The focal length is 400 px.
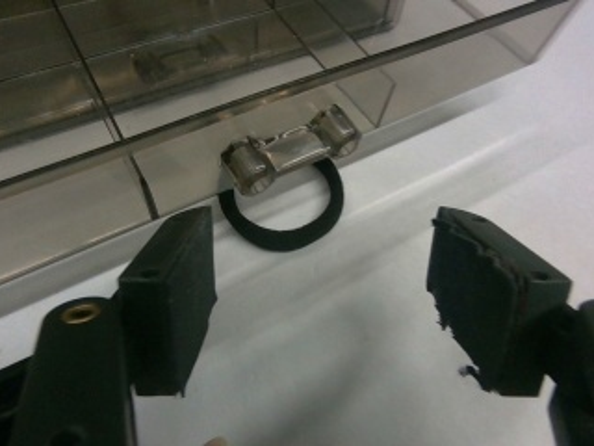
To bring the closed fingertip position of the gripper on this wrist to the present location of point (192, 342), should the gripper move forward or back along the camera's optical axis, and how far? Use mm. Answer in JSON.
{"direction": "back", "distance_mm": 33}

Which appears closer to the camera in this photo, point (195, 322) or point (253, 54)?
point (195, 322)

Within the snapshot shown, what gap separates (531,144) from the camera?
0.572 feet

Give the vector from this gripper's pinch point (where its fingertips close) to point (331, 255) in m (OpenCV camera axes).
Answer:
(0.005, 0.003, 0.023)

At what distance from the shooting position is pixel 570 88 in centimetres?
19.8

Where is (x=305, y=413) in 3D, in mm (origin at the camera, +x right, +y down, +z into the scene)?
(2, 52, 110)

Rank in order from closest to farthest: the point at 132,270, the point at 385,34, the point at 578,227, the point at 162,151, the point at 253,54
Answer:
the point at 132,270
the point at 162,151
the point at 578,227
the point at 253,54
the point at 385,34

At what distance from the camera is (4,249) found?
0.291 ft

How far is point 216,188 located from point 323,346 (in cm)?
5.7

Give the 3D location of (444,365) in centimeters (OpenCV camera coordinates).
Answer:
(4.4, 4.2, 12.0)

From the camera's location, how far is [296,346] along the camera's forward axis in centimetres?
11.9

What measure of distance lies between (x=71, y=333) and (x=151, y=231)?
0.072m

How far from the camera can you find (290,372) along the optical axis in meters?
0.115

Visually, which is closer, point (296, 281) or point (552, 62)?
point (296, 281)

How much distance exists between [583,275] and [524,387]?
0.292ft

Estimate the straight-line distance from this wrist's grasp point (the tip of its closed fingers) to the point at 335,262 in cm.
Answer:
2.4

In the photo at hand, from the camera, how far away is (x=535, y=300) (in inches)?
2.72

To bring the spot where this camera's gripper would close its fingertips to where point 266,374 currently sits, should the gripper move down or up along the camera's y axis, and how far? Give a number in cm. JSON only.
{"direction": "down", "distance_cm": 3.6}

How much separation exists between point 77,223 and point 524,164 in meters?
0.165

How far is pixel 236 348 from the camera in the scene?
0.118 metres

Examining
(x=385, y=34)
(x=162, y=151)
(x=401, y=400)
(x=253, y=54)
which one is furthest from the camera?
(x=385, y=34)

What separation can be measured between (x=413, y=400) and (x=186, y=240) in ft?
0.261

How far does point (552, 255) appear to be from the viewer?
144mm

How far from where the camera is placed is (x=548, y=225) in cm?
15.1

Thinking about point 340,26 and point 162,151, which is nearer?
point 162,151

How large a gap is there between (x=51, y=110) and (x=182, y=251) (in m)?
0.119

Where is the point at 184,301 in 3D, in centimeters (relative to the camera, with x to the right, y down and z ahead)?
(-2.2, 1.5, 7.6)
